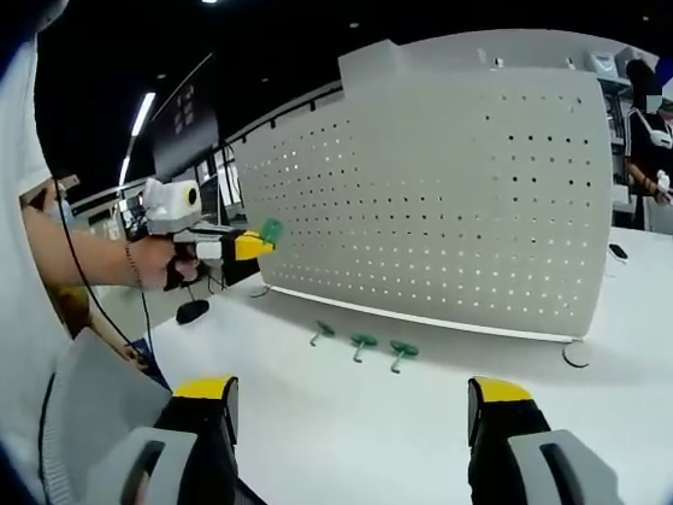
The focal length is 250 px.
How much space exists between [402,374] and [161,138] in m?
1.22

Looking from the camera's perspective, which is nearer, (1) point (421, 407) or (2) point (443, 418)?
(2) point (443, 418)

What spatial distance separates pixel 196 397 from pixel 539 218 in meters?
0.36

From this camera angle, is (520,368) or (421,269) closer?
(520,368)

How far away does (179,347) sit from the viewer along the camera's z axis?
0.43 m

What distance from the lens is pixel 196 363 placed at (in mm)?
381

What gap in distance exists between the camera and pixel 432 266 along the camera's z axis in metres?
0.36

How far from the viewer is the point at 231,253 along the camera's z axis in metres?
0.30

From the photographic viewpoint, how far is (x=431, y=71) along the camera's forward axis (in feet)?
6.97

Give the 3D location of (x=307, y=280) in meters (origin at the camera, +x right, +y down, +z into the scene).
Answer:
(-0.063, 0.060, 0.548)

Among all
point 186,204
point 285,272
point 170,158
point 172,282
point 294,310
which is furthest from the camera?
point 170,158

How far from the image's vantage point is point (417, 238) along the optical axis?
1.180ft

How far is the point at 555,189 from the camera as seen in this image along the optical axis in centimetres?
21.5

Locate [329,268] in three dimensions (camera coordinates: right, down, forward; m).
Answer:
(-0.014, 0.030, 0.492)

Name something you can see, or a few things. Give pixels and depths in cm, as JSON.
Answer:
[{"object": "hook", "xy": [271, 230], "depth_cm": 31.4}, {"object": "white table", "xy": [347, 447], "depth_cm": 20.8}]

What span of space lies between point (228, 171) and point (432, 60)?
447.7cm

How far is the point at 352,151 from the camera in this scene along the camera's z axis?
37.4 centimetres

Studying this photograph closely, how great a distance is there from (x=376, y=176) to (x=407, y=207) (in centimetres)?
6.7
